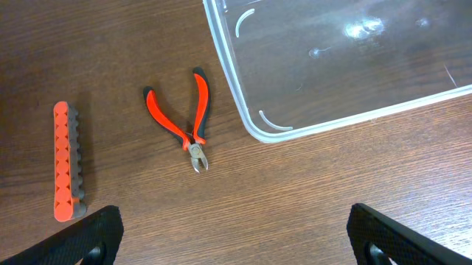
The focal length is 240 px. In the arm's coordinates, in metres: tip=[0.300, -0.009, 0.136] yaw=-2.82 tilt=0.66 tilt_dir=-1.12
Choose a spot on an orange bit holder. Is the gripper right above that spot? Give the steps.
Orange bit holder: at (69, 207)
Spot straight below the gripper: (249, 196)
Gap right in the image: about -0.172 m
Gap up in the image: about -0.012 m
Image right, in the arm's axes = (cos(yaw), sin(yaw)) = (cos(-2.82), sin(-2.82)) = (-0.949, -0.316)
Image up, in the arm's axes = (-sin(yaw), cos(yaw)) = (0.316, -0.949)
Move = gap right * image right + gap up * image up = -0.172 * (-0.949, -0.316) + (-0.012) * (0.316, -0.949) = (0.159, 0.066) m
New position = tip + move = (0.300, -0.009) + (0.159, 0.066) = (0.459, 0.057) m
Distance to move = sqrt(0.159^2 + 0.066^2) = 0.172 m
Lined up (within 0.02 m)? 0.172 >= 0.02, so no
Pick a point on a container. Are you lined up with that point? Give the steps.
Container: at (333, 63)
Spot straight below the gripper: (249, 196)
Gap right in the image: about 0.090 m
Gap up in the image: about 0.140 m
Image right, in the arm's axes = (cos(yaw), sin(yaw)) = (cos(-2.82), sin(-2.82)) = (-0.949, -0.316)
Image up, in the arm's axes = (-sin(yaw), cos(yaw)) = (0.316, -0.949)
Move = gap right * image right + gap up * image up = 0.090 * (-0.949, -0.316) + 0.140 * (0.316, -0.949) = (-0.041, -0.161) m
New position = tip + move = (0.300, -0.009) + (-0.041, -0.161) = (0.259, -0.170) m
Distance to move = sqrt((-0.041)^2 + (-0.161)^2) = 0.166 m
Lined up (within 0.02 m)? 0.166 >= 0.02, so no
